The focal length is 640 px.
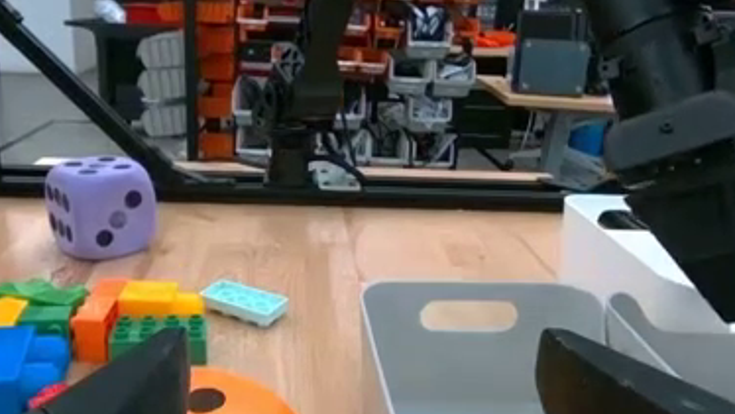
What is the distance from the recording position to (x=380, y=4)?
90.28 inches

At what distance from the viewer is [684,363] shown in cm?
39.3

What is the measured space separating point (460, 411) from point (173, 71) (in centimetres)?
267.6

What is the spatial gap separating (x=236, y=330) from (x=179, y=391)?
0.374m

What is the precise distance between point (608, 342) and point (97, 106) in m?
0.572

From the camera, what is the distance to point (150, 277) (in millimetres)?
525

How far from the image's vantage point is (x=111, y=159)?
58.0 cm

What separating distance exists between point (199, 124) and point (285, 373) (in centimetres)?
254.1

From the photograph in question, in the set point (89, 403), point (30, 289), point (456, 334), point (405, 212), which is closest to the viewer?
point (89, 403)

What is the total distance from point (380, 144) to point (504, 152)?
140.7cm

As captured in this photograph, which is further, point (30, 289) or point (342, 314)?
point (342, 314)

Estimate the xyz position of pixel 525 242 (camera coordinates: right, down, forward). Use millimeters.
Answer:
(162, 38, 675)

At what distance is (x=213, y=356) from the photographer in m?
0.422

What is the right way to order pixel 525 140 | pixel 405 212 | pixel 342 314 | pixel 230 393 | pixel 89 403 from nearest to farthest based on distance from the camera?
pixel 89 403 < pixel 230 393 < pixel 342 314 < pixel 405 212 < pixel 525 140

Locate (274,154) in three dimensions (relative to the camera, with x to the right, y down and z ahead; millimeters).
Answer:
(-110, -61, 737)

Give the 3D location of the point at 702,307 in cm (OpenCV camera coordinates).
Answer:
(19.9, 6.1, 39.5)

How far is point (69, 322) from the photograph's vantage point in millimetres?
390

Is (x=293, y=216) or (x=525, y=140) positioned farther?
(x=525, y=140)

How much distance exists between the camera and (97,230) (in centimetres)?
54.3

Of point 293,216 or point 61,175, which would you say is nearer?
point 61,175

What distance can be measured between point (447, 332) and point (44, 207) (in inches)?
19.83

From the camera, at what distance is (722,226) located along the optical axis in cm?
31.5

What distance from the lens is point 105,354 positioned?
39.9 cm
